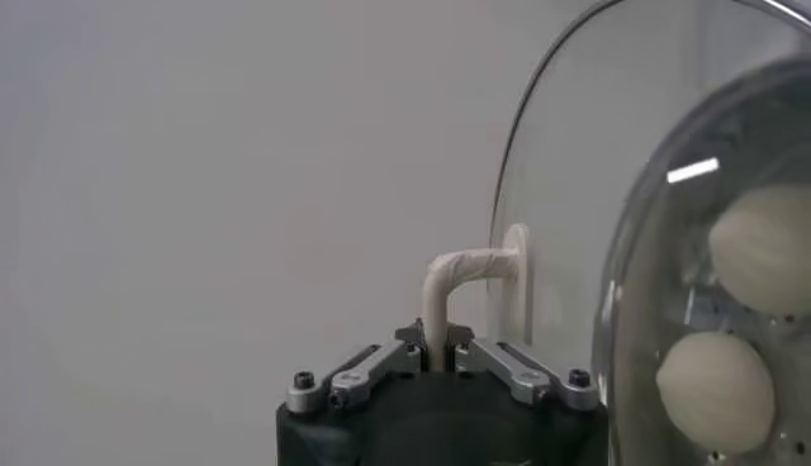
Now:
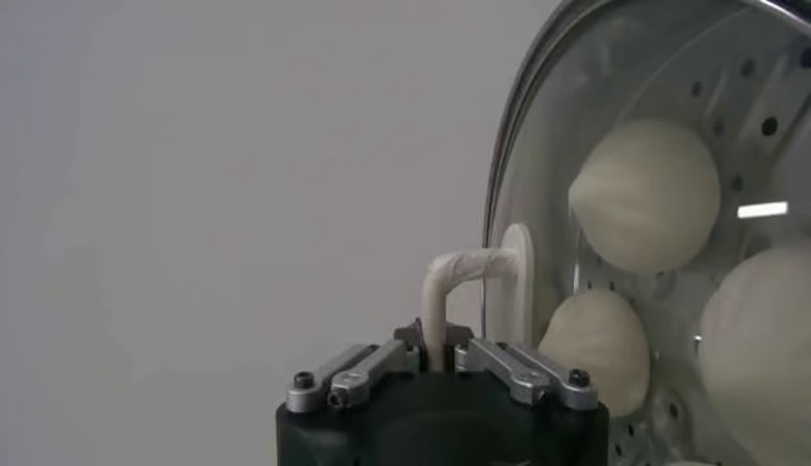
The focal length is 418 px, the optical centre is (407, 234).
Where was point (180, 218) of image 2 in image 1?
[313, 228]
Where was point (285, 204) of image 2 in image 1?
[402, 229]
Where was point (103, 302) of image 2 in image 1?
[241, 289]
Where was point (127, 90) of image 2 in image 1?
[286, 119]
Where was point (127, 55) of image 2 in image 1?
[290, 91]
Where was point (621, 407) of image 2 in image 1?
[746, 437]
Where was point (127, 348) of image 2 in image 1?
[254, 333]
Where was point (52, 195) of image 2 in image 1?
[217, 196]
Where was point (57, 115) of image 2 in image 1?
[231, 133]
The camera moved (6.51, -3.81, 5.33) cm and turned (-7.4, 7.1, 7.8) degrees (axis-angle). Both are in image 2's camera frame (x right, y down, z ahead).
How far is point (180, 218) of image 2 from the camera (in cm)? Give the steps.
Match in image 1: (313, 228)
Lens distortion: small
Without the rotation = (313, 228) rotated by (7.4, -7.1, -7.8) degrees = (252, 190)
Disparity in x = 252 − 180 = 72 px
Pixels from centre = 252 − 407 = -155 px
Depth = (focal length × move right − pixels from centre × move ahead) / disparity = (418 × 6.51 − (-155) × 5.33) / 72 = (2721.18 − (-826.15)) / 72 = 3547.33 / 72 = 49.3 cm
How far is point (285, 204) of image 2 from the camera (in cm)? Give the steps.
Match in image 1: (402, 229)
Lens distortion: small
Without the rotation = (402, 229) rotated by (7.4, -7.1, -7.8) degrees = (345, 179)
Disparity in x = 345 − 285 = 60 px
Pixels from centre = 345 − 407 = -62 px
Depth = (focal length × move right − pixels from centre × move ahead) / disparity = (418 × 6.51 − (-62) × 5.33) / 60 = (2721.18 − (-330.46)) / 60 = 3051.64 / 60 = 50.9 cm
